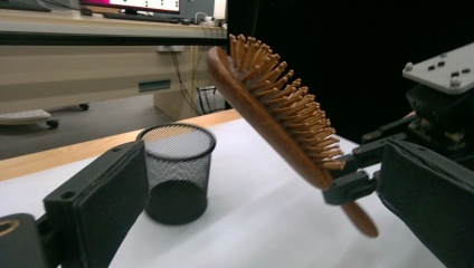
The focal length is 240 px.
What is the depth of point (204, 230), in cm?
29.0
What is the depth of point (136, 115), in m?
1.947
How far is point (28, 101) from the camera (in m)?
1.143
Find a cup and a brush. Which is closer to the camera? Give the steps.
Cup: at (178, 172), depth ~ 25.8 cm
Brush: at (280, 118), depth ~ 16.4 cm
Compare the depths: 16.4 < 25.8
Closer: brush
